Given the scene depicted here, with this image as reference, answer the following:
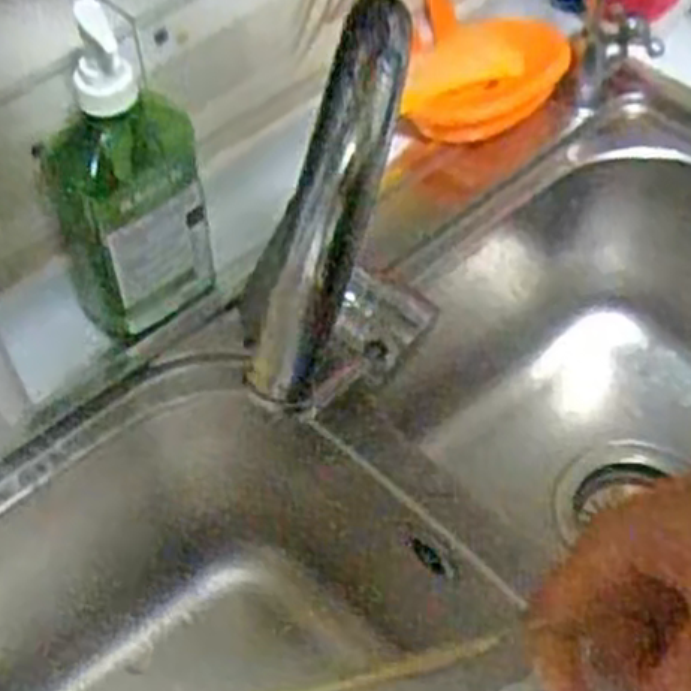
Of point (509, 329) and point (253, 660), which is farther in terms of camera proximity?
point (509, 329)

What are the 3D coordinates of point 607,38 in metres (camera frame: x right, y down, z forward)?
(0.182, -0.213, 0.781)

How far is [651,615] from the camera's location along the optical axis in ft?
1.28

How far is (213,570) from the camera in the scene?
0.76 meters

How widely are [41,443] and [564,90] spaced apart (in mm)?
440

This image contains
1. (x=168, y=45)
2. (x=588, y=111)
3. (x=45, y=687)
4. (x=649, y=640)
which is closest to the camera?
(x=649, y=640)

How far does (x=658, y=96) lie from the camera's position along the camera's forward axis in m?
0.80

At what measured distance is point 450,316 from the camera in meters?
0.83

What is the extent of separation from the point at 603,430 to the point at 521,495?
0.288 feet

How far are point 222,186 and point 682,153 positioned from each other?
0.32 metres

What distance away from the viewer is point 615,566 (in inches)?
15.78

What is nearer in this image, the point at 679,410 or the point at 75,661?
the point at 75,661

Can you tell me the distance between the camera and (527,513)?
2.653 feet

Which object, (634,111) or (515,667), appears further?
(634,111)

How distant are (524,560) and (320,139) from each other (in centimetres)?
27.9

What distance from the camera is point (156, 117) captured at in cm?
58.1

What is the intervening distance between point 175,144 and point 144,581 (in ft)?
1.02

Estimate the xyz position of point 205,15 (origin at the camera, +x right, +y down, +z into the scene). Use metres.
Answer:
(-0.084, -0.197, 0.656)

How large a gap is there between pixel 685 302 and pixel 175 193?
45.4cm

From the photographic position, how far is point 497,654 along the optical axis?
0.39m

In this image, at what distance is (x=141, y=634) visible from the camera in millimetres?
746

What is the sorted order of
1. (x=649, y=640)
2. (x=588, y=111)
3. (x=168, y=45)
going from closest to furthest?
(x=649, y=640) < (x=168, y=45) < (x=588, y=111)

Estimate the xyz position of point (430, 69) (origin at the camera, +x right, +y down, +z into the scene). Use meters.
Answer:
(0.060, -0.196, 0.792)
